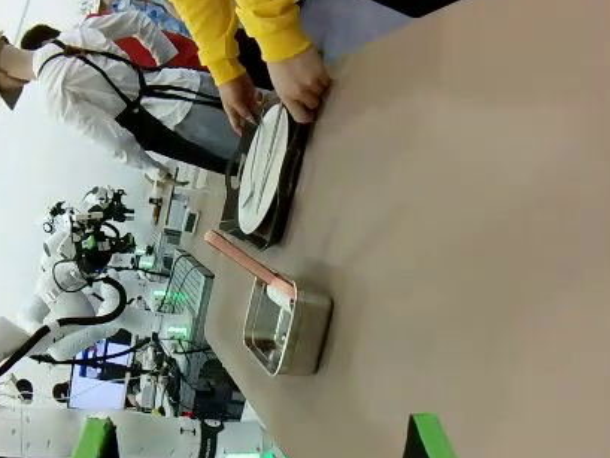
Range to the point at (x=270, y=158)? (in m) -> 1.025 metres
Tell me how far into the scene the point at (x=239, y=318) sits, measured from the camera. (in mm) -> 1039 millimetres
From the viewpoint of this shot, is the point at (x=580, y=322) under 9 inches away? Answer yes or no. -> no
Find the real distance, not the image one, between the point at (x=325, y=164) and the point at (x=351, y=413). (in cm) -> 37.9 centimetres
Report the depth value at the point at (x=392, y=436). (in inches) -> 19.4 inches
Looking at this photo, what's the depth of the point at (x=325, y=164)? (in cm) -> 80.6 centimetres
